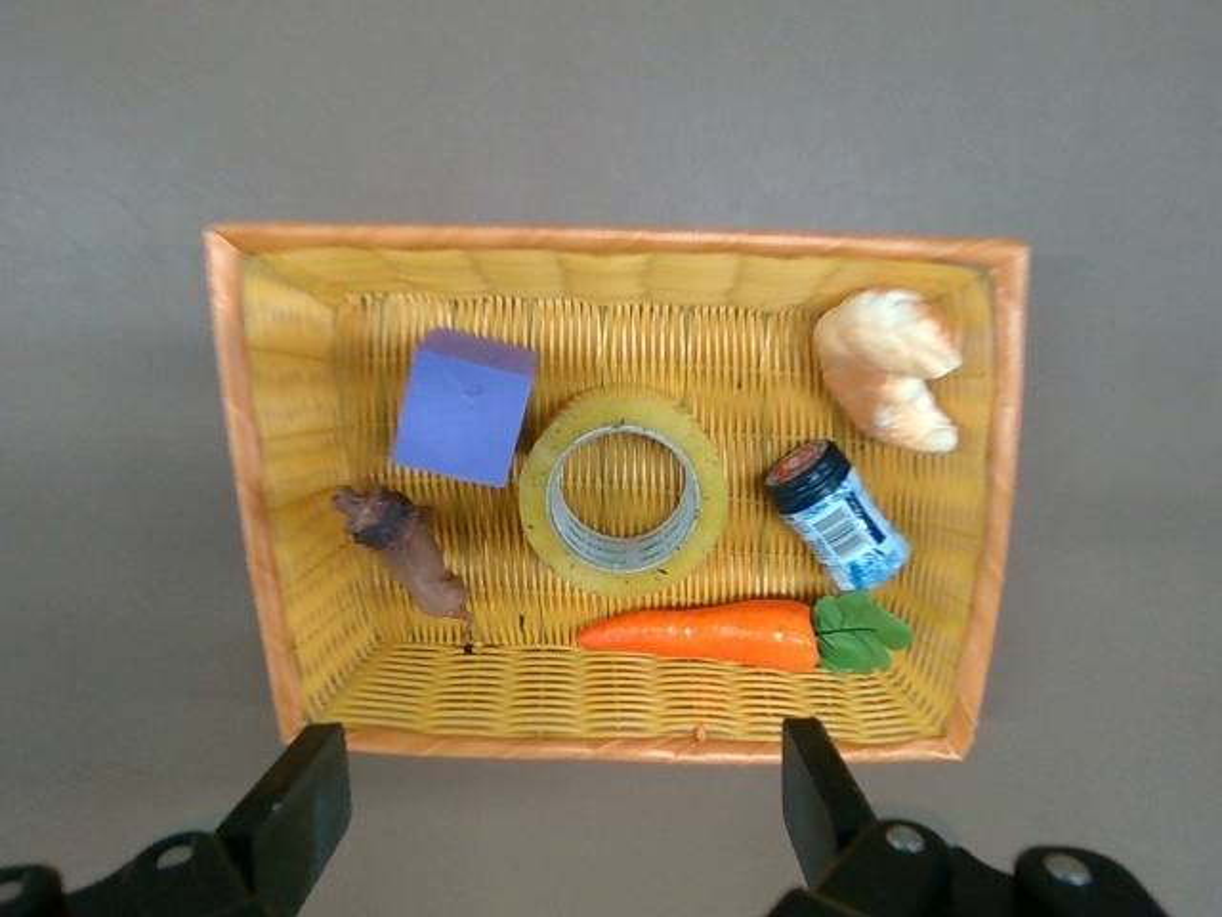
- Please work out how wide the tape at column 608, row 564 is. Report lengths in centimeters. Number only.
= 10.9
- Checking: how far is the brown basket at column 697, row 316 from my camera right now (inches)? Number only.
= 16.2
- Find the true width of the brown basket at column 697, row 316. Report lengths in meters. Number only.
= 0.280
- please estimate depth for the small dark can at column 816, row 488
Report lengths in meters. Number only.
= 0.392
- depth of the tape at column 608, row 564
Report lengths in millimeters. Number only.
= 410
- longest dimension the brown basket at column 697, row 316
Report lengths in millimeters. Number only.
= 393
